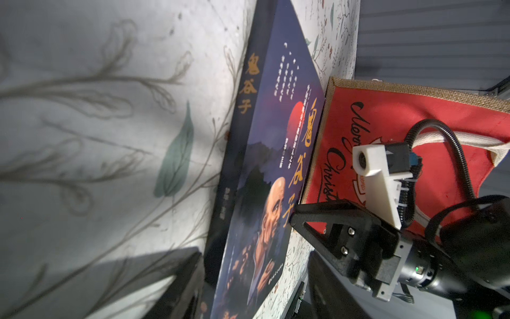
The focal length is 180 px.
In gripper coordinates, the offset from the fingertips to the navy book at (280, 97) is 1.7 centimetres to the right, 6.9 centimetres up and 5.7 centimetres forward.
